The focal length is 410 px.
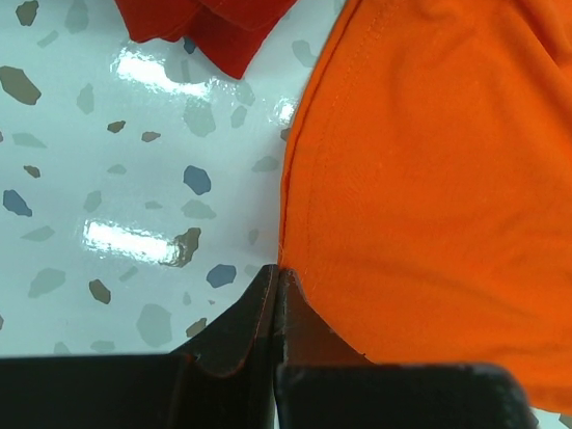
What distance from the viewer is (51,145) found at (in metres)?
0.20

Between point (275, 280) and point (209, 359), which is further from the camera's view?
point (275, 280)

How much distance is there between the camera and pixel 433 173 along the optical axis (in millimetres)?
209

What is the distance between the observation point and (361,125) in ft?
0.68

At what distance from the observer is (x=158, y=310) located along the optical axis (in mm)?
213

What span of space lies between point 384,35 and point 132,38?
0.399 ft

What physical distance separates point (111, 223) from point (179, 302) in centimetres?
5.3

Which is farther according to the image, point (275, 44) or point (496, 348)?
point (496, 348)

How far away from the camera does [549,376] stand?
0.23m

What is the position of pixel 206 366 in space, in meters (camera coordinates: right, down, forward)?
(-0.013, 0.025, 0.066)

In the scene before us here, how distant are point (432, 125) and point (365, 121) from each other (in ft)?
0.12

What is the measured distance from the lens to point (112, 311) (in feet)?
0.69

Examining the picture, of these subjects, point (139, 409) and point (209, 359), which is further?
point (209, 359)

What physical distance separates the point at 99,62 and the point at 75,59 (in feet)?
0.04

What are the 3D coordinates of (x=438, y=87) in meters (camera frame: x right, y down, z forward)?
(0.079, -0.066, 0.205)

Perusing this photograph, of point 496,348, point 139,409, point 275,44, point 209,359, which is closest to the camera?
point 139,409

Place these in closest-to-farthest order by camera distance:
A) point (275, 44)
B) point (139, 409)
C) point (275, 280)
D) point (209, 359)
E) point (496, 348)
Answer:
point (139, 409)
point (209, 359)
point (275, 280)
point (275, 44)
point (496, 348)

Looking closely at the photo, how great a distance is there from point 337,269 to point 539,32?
0.16m

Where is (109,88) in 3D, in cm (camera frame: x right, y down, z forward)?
(-8.5, -6.0, 19.5)

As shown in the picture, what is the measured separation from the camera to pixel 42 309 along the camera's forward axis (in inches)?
8.12

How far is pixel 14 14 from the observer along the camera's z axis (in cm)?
18.6

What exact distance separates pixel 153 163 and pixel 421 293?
15.4 cm

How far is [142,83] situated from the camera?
0.645ft
